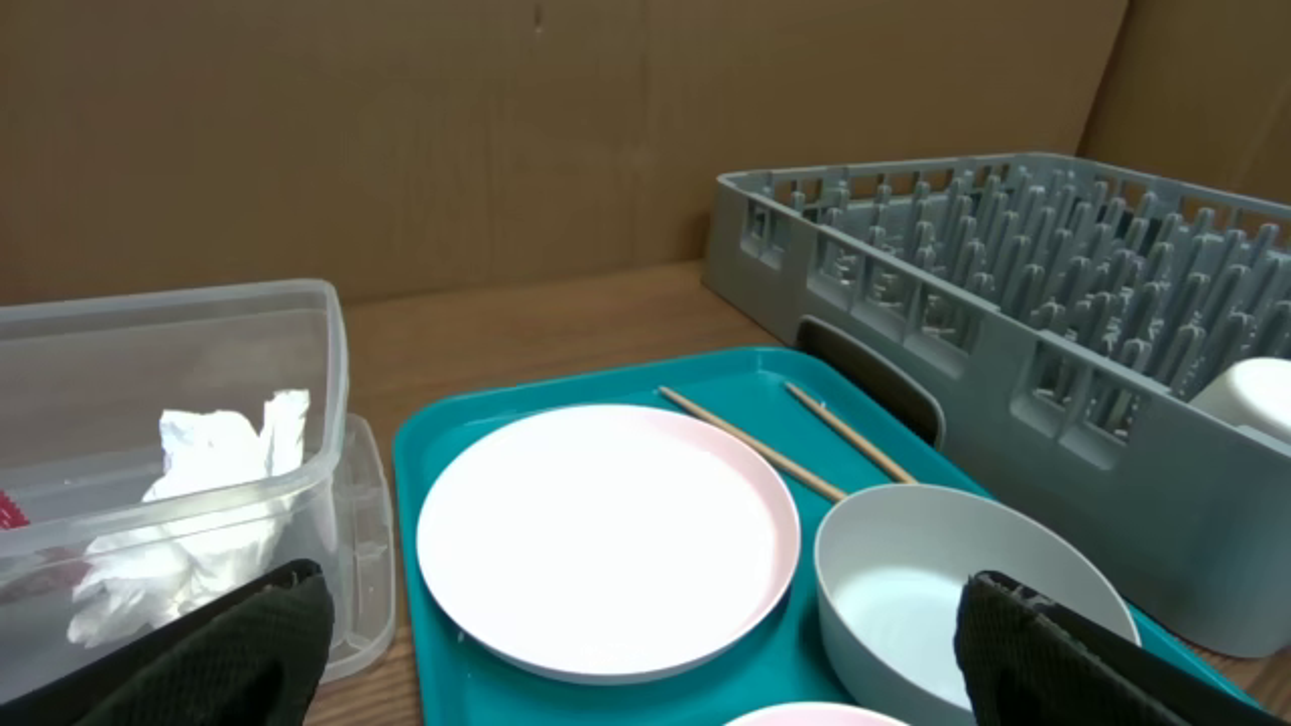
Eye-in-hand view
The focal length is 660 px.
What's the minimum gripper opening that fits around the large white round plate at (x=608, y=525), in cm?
18.1 centimetres

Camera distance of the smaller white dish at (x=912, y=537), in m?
0.315 metres

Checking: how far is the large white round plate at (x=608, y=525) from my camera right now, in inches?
13.5 inches

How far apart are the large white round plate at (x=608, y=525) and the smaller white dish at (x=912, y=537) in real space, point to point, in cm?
15.1 centimetres

